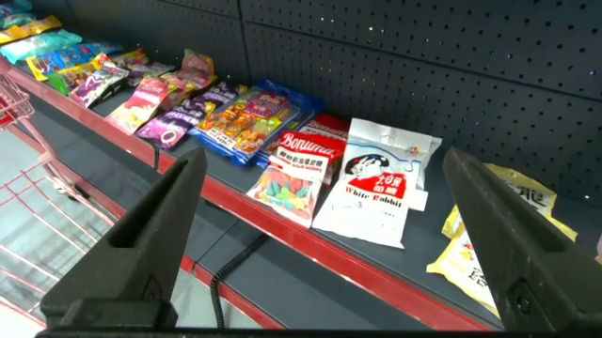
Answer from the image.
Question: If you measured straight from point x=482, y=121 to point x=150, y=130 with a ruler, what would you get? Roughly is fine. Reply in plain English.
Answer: Somewhere around 652 mm.

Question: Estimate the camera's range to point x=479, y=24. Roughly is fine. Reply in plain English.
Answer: Roughly 456 mm from the viewpoint.

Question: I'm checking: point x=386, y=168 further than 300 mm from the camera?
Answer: yes

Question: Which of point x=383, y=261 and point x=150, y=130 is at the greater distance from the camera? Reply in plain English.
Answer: My answer is point x=150, y=130.

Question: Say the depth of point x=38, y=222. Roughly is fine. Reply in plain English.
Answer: About 1123 mm from the camera.

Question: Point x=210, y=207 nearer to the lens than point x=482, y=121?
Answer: no

